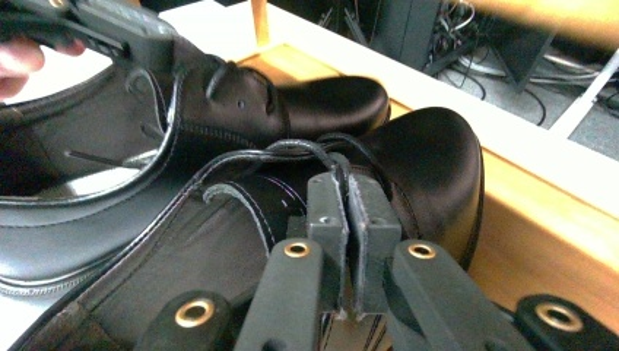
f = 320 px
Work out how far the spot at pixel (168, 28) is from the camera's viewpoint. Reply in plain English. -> Measured from the camera, the spot at pixel (168, 28) is 15.4 centimetres away.
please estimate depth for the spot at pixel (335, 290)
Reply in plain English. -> The range from the camera to the spot at pixel (335, 290) is 7.9 centimetres.
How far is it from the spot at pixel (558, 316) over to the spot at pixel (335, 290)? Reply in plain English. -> A string stretched from the spot at pixel (558, 316) to the spot at pixel (335, 290) would measure 4.4 centimetres.
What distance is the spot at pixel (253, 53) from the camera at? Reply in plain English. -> From where the picture was taken, the spot at pixel (253, 53) is about 38.5 centimetres away.
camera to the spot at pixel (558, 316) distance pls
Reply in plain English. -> Looking through the camera, the spot at pixel (558, 316) is about 5.4 centimetres away.
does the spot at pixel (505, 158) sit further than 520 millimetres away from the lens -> No.
